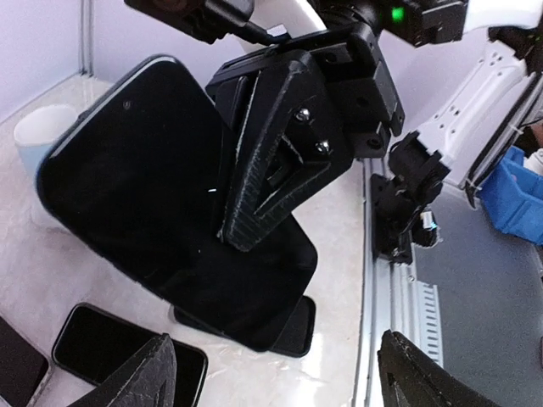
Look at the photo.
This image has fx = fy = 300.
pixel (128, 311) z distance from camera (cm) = 27.8
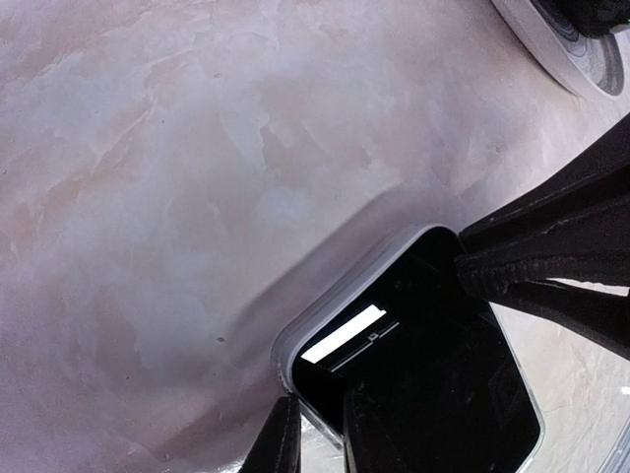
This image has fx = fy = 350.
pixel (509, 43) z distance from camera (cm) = 15.9
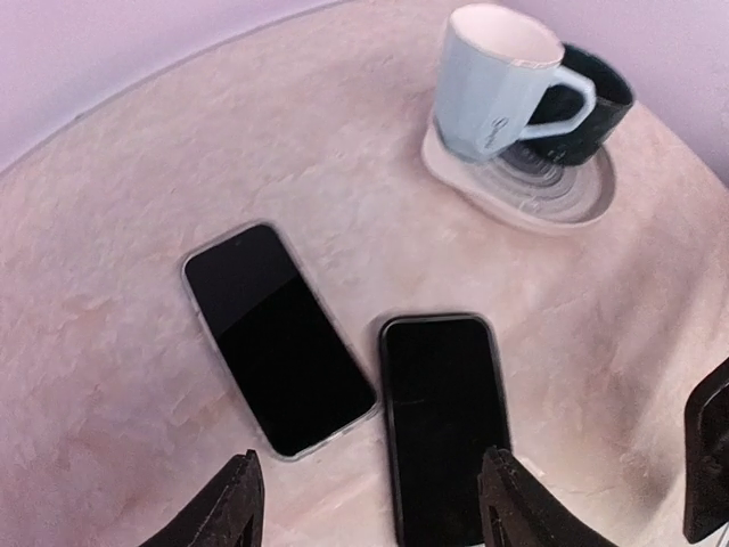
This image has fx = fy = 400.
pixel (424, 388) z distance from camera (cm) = 23.3
